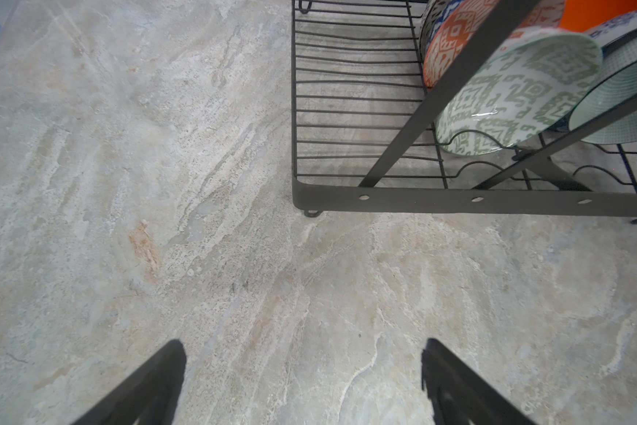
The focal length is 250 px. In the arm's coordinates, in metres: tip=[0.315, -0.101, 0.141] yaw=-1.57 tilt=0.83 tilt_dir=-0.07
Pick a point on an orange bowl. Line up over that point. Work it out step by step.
Orange bowl: pixel (592, 4)
Spot straight below the gripper: (293, 326)
Gap right in the image: about 0.321 m
Gap up in the image: about 0.304 m
Image right, in the arm's axes = (cos(yaw), sin(yaw)) = (cos(-1.57), sin(-1.57)) = (0.001, -1.000)
Image up, in the arm's axes = (-sin(yaw), cos(yaw)) = (1.000, 0.001)
Move = gap right * image right + gap up * image up = 0.321 * (0.001, -1.000) + 0.304 * (1.000, 0.001) = (0.304, -0.321) m
Goal = tip + move = (0.315, -0.101) + (0.304, -0.321) = (0.619, -0.422) m
Distance to move = sqrt(0.304^2 + (-0.321)^2) = 0.442 m
Lined up before the move (within 0.02 m)? 0.442 >= 0.02, so no
